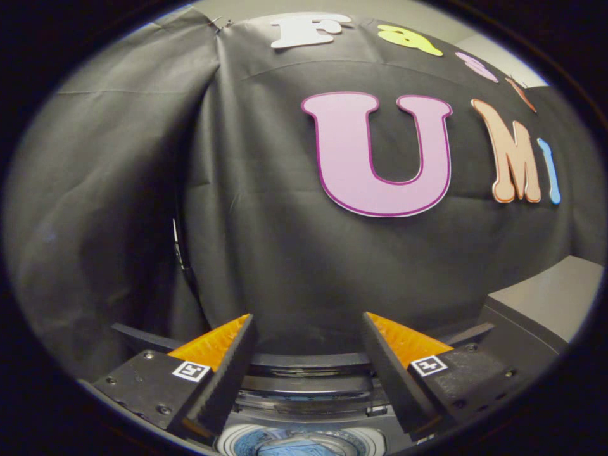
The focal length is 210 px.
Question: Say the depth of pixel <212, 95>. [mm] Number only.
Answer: 315

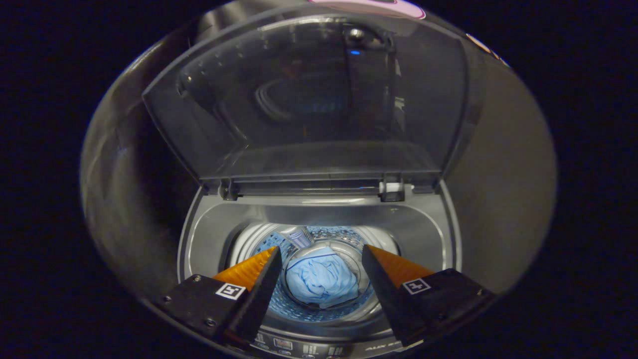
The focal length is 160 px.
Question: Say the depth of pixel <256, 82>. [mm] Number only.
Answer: 101

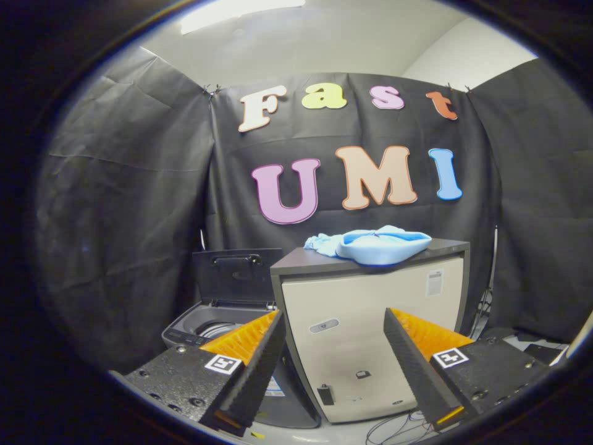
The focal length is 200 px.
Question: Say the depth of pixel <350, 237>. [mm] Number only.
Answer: 338

